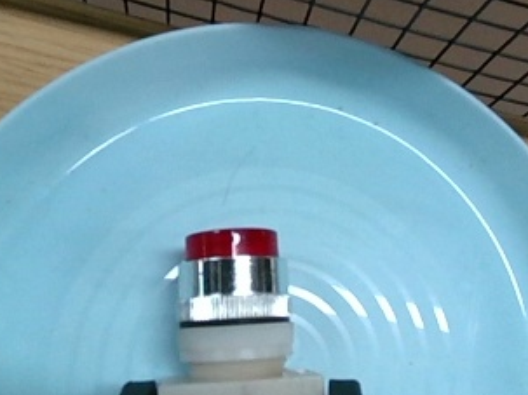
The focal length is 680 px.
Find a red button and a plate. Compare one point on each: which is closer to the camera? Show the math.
Red button: at (220, 242), depth ≈ 16.1 cm
Plate: at (448, 282), depth ≈ 18.8 cm
Depths: 16.1 < 18.8
Closer: red button
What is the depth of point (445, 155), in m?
0.192
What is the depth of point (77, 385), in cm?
16.7
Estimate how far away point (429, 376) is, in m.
0.182
